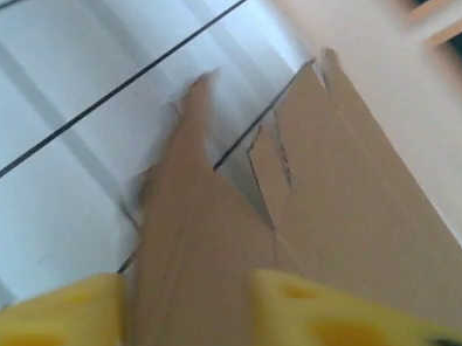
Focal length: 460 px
what sideways move puts the gripper in line with the cardboard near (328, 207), in inches? Round it.
Answer:
right: 5
How far must the end effector move forward until its tips are level with the cardboard, in inches? Round it.
Answer:
10
